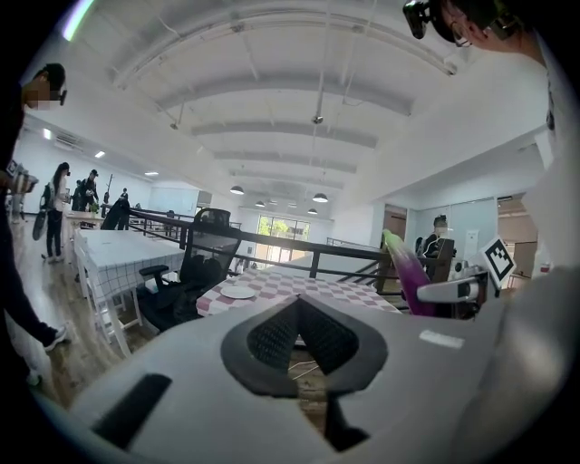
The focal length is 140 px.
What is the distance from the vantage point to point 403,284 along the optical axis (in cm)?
17.7

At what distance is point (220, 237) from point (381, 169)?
3.827 metres

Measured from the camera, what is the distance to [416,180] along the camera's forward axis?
178.7cm

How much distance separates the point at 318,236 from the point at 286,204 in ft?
6.459

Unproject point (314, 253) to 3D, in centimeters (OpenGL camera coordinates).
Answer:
(18.8, -20.5, -119.4)

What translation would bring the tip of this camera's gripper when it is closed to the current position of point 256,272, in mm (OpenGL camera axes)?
(-300, -282, -930)

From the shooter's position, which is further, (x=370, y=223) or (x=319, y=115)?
(x=370, y=223)

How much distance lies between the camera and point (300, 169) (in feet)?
16.293

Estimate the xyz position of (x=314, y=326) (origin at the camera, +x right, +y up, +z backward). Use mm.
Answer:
(15, -69, -85)

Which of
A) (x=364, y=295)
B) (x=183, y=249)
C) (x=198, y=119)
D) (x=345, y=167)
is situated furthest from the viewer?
(x=345, y=167)

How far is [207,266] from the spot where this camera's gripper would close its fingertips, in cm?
113.5

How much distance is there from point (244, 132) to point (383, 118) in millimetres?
3712

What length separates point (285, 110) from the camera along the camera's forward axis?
262.7 centimetres

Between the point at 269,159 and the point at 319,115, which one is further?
the point at 269,159

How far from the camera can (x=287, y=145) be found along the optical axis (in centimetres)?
392.4

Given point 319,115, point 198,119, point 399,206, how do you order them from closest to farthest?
point 319,115 → point 198,119 → point 399,206

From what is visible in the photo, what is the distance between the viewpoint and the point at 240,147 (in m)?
4.201

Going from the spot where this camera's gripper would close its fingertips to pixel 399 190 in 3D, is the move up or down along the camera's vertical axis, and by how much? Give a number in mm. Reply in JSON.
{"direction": "up", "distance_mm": 883}

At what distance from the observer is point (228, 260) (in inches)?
39.43

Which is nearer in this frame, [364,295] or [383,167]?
[364,295]

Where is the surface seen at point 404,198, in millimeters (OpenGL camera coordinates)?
(2874, 814, -2934)

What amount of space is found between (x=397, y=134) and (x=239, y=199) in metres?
6.128

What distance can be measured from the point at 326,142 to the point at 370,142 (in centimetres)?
121.9

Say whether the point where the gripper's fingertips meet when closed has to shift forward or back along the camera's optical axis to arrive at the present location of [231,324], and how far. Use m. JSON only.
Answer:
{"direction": "back", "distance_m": 0.050}

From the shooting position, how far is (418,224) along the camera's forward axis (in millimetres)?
3487

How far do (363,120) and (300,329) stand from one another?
3.868m

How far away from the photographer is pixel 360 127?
2.710 meters
